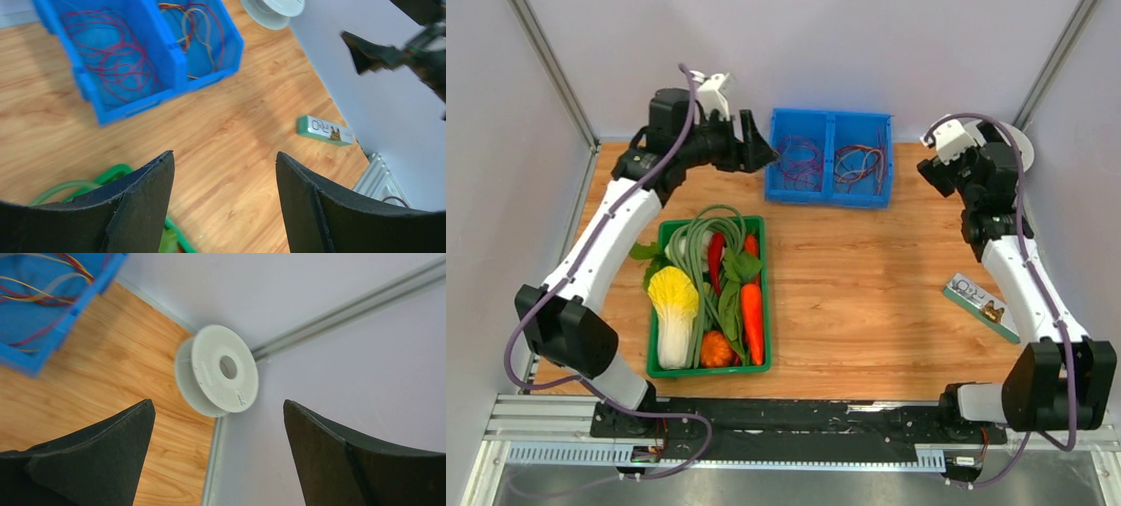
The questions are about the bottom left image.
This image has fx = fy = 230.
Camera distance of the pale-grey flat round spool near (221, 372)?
about 481 mm
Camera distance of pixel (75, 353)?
about 358 mm
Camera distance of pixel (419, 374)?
about 325 mm
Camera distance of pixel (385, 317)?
about 400 mm
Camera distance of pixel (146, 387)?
about 425 mm
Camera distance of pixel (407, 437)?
about 303 mm
